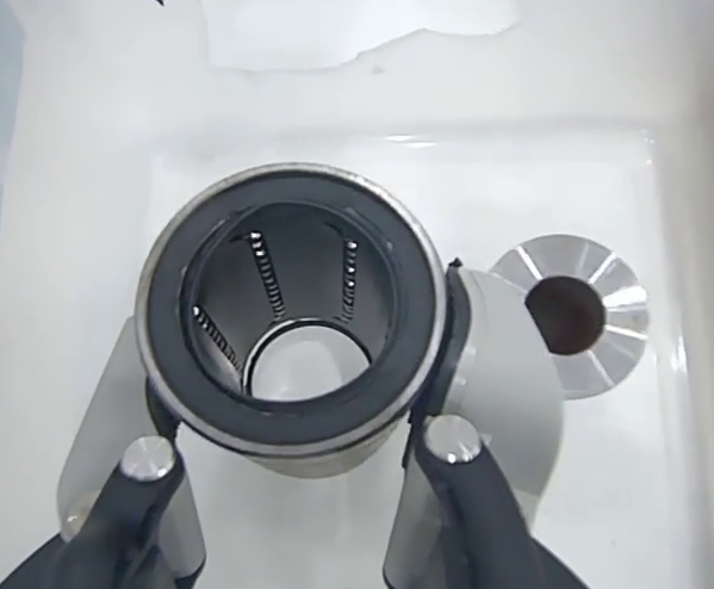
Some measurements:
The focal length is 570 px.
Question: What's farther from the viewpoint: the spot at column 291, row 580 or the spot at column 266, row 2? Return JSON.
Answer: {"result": "spot at column 291, row 580"}

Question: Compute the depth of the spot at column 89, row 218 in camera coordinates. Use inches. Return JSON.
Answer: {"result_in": 6.8}

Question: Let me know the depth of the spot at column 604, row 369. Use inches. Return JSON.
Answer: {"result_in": 5.0}

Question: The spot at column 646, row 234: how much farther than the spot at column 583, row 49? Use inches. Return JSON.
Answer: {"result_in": 1.1}

